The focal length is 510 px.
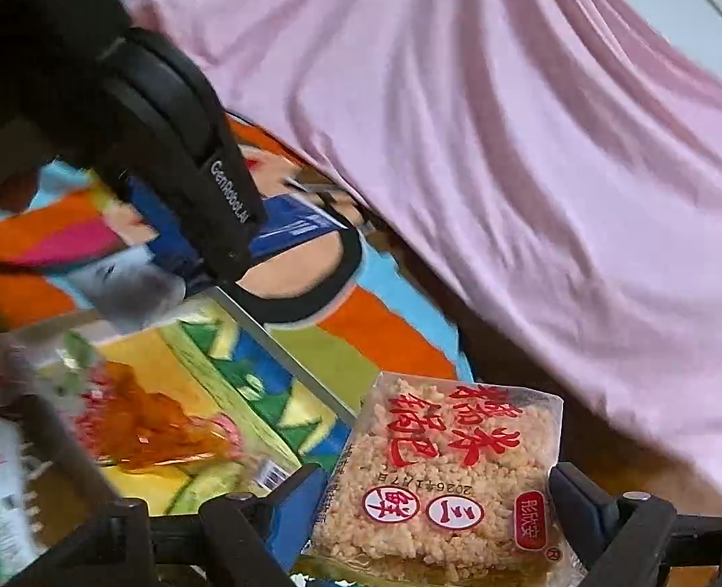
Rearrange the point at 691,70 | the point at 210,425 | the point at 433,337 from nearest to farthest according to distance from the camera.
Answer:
the point at 210,425 < the point at 433,337 < the point at 691,70

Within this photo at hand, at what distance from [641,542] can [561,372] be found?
0.643 metres

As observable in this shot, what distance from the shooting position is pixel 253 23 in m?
0.824

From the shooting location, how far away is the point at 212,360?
44.9cm

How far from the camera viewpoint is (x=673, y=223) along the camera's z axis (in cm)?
65.9

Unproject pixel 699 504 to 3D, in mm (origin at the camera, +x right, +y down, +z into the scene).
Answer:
(433, 267, 507)

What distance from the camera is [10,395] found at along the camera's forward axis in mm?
225

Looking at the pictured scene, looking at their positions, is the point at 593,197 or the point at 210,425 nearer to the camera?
the point at 210,425

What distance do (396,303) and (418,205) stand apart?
0.570 feet

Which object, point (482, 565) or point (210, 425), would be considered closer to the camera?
point (482, 565)

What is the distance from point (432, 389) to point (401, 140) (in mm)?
672

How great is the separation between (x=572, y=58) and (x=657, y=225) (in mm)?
329

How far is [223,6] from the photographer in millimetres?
769

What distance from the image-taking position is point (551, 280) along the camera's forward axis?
67.7 centimetres

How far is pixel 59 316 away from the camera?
0.308m

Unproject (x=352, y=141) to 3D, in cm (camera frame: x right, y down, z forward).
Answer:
(-1.7, -23.4, 76.2)

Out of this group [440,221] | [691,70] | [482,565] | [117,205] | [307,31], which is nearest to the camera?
[482,565]

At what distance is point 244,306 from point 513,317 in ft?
1.209

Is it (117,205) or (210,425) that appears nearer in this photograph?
(210,425)

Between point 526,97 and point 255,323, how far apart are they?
0.580 metres

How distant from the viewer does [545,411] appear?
0.486 ft

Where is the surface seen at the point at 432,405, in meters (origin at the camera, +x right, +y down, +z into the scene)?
(0.022, 0.035, 0.156)

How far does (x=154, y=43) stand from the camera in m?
0.119
